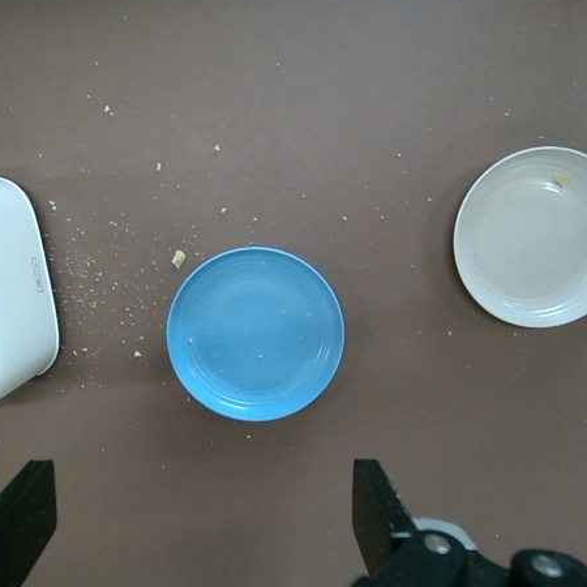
Check whether the blue plate at pixel [255, 325] measures more than 40 cm from side to side. Reply YES or NO.
Answer:
NO
